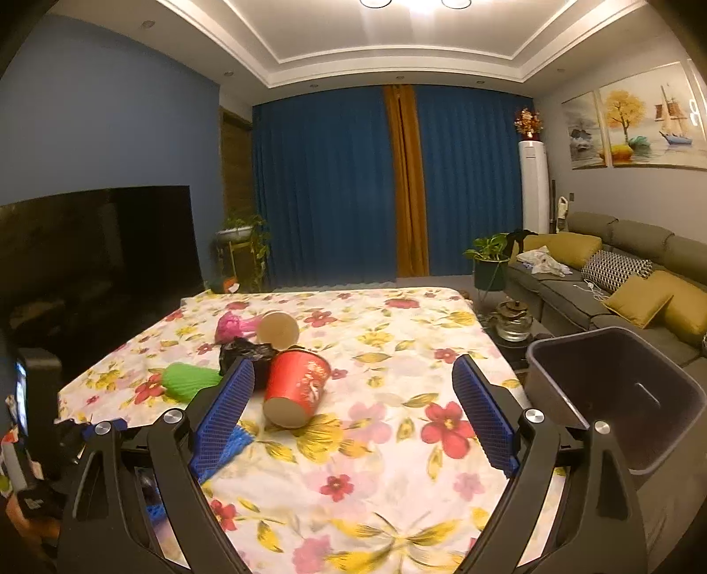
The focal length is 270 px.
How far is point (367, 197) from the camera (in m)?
2.993
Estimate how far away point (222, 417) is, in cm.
8.0
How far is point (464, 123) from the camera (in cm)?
259.9
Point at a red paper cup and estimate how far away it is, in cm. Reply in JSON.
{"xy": [300, 373], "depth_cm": 28.9}
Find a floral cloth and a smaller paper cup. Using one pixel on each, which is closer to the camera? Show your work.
Floral cloth: pixel (389, 483), depth ≈ 19.5 cm
Smaller paper cup: pixel (278, 330), depth ≈ 43.4 cm
Depths: 19.5 < 43.4
Closer to the camera: floral cloth
